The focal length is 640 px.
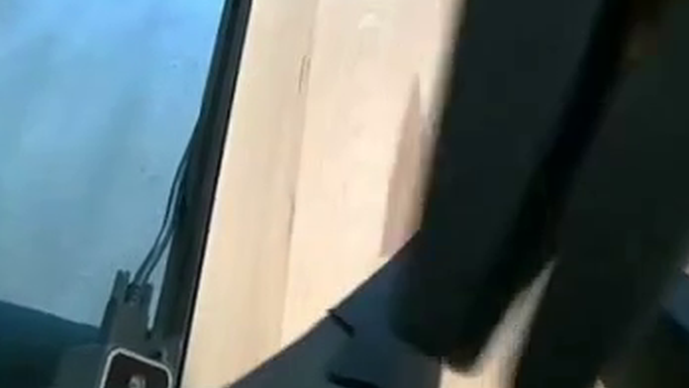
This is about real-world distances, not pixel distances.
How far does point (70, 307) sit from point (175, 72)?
24.38 inches

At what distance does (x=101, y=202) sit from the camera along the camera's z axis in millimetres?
1575

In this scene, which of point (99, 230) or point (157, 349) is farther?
point (99, 230)

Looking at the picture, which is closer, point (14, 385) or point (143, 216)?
point (14, 385)

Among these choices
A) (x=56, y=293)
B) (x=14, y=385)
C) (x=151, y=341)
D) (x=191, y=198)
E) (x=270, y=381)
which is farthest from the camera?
(x=56, y=293)

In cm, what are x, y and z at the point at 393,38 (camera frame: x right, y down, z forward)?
(3.2, -10.1, 41.2)

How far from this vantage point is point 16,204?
166.5cm

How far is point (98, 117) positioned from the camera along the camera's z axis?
1.730 meters

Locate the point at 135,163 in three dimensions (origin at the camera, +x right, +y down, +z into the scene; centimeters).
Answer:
(-47.5, -7.6, 160.6)

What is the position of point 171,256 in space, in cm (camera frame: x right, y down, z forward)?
(-9.3, 3.3, 38.2)

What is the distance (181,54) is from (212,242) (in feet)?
4.822

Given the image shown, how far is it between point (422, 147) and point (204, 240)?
0.436 ft

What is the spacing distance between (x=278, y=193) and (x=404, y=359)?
31.9 centimetres

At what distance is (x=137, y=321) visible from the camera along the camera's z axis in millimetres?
336

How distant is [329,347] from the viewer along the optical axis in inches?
2.66

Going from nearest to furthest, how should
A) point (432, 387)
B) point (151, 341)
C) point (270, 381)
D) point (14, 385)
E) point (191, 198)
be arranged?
point (270, 381) → point (432, 387) → point (151, 341) → point (191, 198) → point (14, 385)

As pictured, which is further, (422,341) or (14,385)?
(14,385)

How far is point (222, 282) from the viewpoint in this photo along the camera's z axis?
36.7 centimetres

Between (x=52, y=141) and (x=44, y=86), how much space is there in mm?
219

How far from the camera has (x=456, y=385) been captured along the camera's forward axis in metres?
0.296

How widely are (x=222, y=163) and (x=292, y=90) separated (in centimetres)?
6.3

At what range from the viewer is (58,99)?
71.62 inches

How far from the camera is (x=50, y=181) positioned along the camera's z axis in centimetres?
167.0
